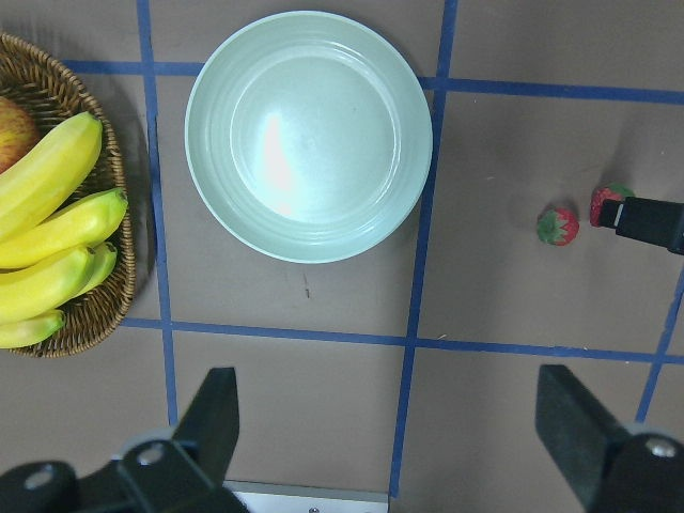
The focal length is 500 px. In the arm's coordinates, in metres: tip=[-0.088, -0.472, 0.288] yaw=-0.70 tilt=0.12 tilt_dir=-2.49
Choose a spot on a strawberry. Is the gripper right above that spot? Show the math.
Strawberry: at (557, 224)
Going straight down, the gripper lands at: (379, 195)
Offset right in the picture ≈ 0.145 m
Offset up in the picture ≈ -0.024 m
Picture right, in the arm's axes = (cos(yaw), sin(yaw)) = (cos(-0.70), sin(-0.70)) = (0.765, -0.644)
Picture up, in the arm's axes = (-sin(yaw), cos(yaw)) = (0.644, 0.765)
Move = offset right × picture right + offset up × picture up = 0.145 × (0.765, -0.644) + (-0.024) × (0.644, 0.765) = (0.095, -0.112) m
Target = tip + move = (-0.088, -0.472) + (0.095, -0.112) = (0.007, -0.584) m
Length of the move = √(0.095² + (-0.112)²) = 0.147 m
Lined up (within 0.02 m)? 0.147 ≥ 0.02, so no
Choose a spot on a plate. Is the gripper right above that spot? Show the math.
Plate: at (310, 128)
Going straight down, the gripper lands at: (379, 195)
Offset right in the picture ≈ -0.056 m
Offset up in the picture ≈ 0.055 m
Picture right, in the arm's axes = (cos(yaw), sin(yaw)) = (cos(-0.70), sin(-0.70)) = (0.765, -0.644)
Picture up, in the arm's axes = (-sin(yaw), cos(yaw)) = (0.644, 0.765)
Move = offset right × picture right + offset up × picture up = -0.056 × (0.765, -0.644) + 0.055 × (0.644, 0.765) = (-0.007, 0.078) m
Target = tip + move = (-0.088, -0.472) + (-0.007, 0.078) = (-0.095, -0.394) m
Length of the move = √((-0.007)² + 0.078²) = 0.078 m
Lined up (within 0.02 m)? 0.078 ≥ 0.02, so no
